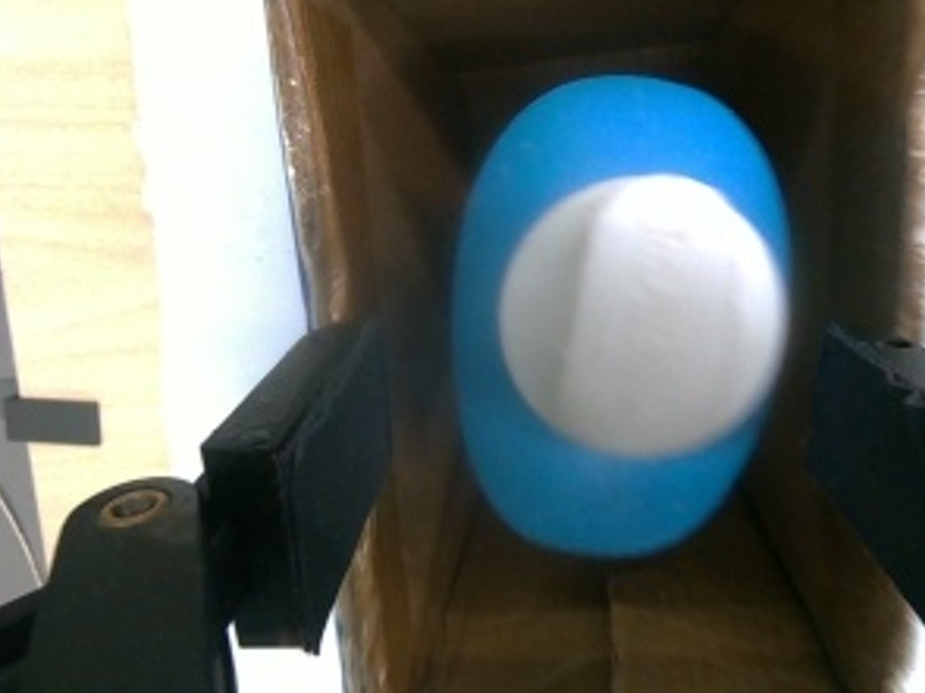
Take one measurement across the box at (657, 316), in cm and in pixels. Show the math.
Actual size ≈ 9.1 cm
Edge pixels: (318, 316), (923, 316)
Size in pixels = 923 - 318 = 605 px
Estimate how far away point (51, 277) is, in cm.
29.0
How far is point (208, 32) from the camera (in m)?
0.263
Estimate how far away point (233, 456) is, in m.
0.065
